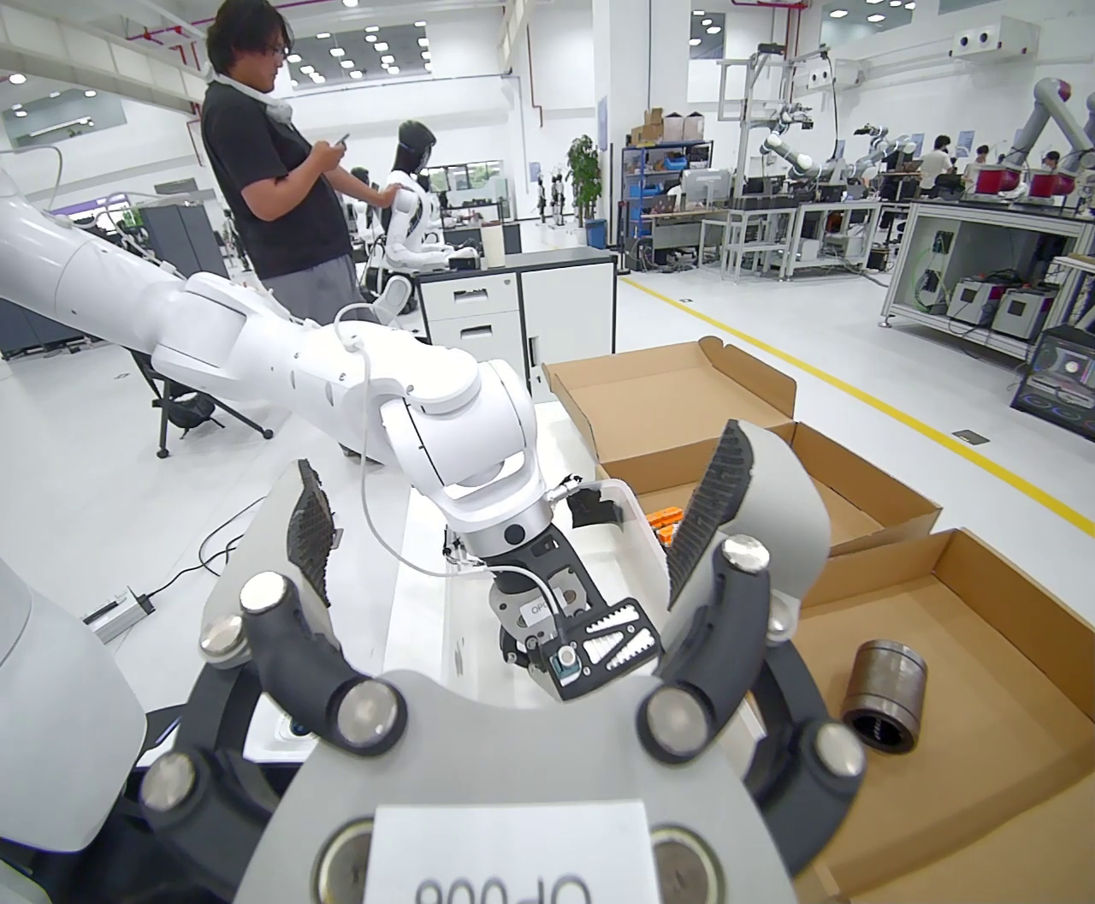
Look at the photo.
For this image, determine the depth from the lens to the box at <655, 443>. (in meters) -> 0.572 m
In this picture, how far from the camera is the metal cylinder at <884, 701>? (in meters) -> 0.278 m
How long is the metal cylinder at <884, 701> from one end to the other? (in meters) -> 0.081 m
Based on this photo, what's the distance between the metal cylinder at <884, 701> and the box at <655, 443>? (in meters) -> 0.356 m
